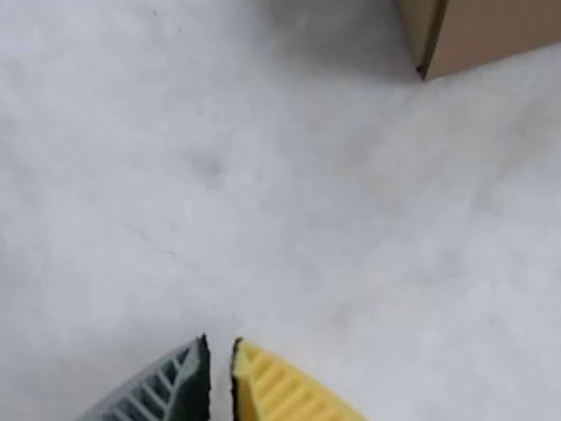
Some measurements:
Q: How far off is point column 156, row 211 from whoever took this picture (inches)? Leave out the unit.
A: 6.0
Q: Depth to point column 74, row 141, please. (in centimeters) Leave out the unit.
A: 15.6
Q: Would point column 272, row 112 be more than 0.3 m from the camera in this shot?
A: No.
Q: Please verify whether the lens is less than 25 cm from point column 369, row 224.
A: Yes.
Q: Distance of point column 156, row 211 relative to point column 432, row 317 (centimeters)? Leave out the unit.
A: 7.1
